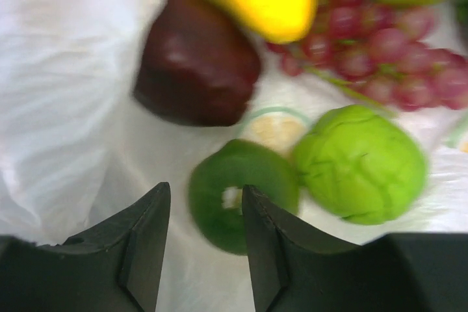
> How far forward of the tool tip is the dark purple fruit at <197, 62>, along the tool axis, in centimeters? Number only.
5.0
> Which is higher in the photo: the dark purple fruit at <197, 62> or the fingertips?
the dark purple fruit at <197, 62>
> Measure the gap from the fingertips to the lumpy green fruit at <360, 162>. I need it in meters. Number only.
0.082
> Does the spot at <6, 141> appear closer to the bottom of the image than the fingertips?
no
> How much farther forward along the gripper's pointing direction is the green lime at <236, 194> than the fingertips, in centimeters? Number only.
0.7
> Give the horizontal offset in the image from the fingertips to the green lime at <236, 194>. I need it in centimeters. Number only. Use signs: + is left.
-1.8
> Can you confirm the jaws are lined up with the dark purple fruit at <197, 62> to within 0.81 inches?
no
